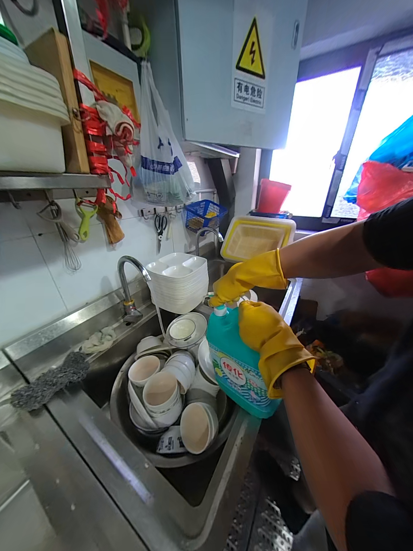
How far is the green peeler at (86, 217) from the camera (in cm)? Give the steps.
Endpoints: (83, 199), (83, 242)
Physical size ≈ 15.1 cm
Size in the image = 242 − 199 = 43 px
Focal length ≈ 180 px
Distance = focal length × physical size / size in the image = 180 × 15.1 / 43 = 63.2 cm
